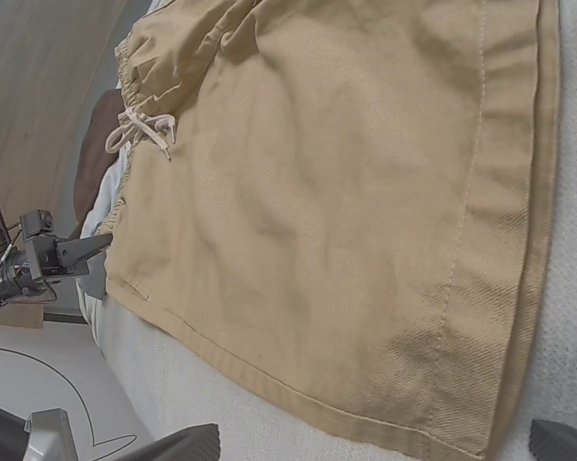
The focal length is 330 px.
Using depth, how far is the spot at pixel (182, 315) from the spot at pixel (217, 321)?
(1) 5.8 cm
(2) 1.9 cm
(3) 3.3 cm
(4) 10.2 cm
(1)
I'd like the distance from the camera to the spot at pixel (266, 64).
(1) 22.6 cm
(2) 35.6 cm
(1)
Give me the depth of the spot at pixel (252, 209).
(1) 19.3 cm
(2) 60.1 cm
(3) 28.2 cm
(4) 41.2 cm
(1)
